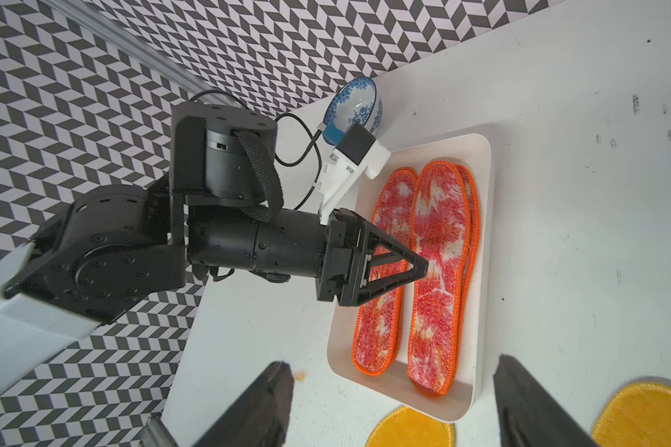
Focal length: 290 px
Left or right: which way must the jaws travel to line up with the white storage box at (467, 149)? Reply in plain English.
Should be right.
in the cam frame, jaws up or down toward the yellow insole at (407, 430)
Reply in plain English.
Camera frame says down.
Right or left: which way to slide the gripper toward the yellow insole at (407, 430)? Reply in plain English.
Easy: right.
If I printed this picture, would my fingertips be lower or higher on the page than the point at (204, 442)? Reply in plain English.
In the picture, the fingertips appear higher than the point at (204, 442).
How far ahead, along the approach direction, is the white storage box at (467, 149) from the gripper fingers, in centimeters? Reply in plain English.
I'd say 27.5 cm.
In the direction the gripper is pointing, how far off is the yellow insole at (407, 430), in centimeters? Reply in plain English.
About 10.5 cm.
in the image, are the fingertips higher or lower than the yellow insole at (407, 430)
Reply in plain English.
In the image, the fingertips appear higher than the yellow insole at (407, 430).
